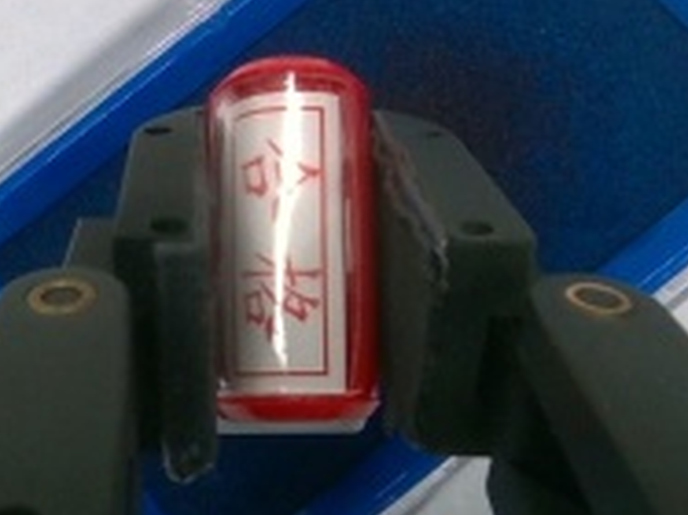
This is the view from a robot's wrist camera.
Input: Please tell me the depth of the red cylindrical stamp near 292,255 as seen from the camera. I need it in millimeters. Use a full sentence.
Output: The z-distance from the camera to the red cylindrical stamp near 292,255 is 102 mm.
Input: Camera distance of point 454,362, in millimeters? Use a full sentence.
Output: Along the camera's viewing axis, point 454,362 is 89 mm out.
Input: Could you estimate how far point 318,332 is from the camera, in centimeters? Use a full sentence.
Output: Relative to the camera, point 318,332 sits at a depth of 10.2 cm.
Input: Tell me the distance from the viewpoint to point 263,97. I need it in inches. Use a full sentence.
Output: Seen from the camera, point 263,97 lies at a depth of 4.2 in.
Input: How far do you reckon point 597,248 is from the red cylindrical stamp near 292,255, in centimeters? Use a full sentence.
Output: From point 597,248 to the red cylindrical stamp near 292,255 it is 5.5 cm.
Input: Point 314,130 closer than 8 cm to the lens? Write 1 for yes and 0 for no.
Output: 0
